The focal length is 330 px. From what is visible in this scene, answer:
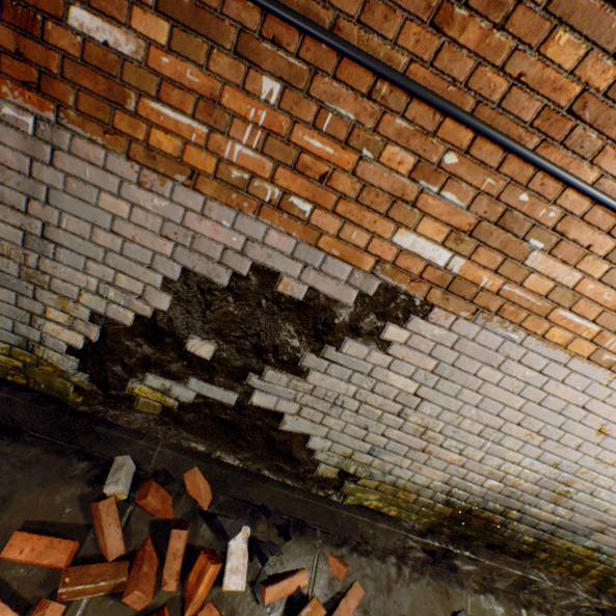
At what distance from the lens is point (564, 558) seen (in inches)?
106

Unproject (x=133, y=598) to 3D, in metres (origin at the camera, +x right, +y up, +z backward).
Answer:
(-0.91, -1.51, -1.71)

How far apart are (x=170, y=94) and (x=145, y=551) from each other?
2367mm

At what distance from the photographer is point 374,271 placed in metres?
1.68

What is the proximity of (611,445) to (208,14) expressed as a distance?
3.18 m

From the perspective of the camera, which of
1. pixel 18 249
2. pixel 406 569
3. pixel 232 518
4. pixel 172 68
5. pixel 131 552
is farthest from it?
pixel 406 569

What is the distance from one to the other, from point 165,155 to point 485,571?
356 cm

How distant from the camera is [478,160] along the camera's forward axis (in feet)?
4.70

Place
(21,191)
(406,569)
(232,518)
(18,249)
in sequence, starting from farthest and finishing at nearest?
(406,569), (232,518), (18,249), (21,191)

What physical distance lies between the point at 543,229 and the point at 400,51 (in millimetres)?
1002

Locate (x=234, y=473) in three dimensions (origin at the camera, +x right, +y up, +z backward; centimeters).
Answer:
(-49, -109, -219)

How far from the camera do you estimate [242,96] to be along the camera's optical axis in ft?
4.44

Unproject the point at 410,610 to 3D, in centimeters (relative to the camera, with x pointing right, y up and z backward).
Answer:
(71, -209, -232)

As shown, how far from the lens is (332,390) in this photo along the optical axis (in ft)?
6.57

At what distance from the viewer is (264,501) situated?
90.1 inches

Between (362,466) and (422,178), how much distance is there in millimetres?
1840

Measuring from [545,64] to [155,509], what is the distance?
2877 millimetres

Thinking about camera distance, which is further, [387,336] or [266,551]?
[266,551]

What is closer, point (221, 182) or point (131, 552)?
point (221, 182)

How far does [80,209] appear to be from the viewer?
5.16ft

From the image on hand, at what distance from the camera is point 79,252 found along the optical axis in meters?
1.67

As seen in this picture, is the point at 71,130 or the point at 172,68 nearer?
the point at 172,68

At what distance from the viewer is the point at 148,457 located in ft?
6.97
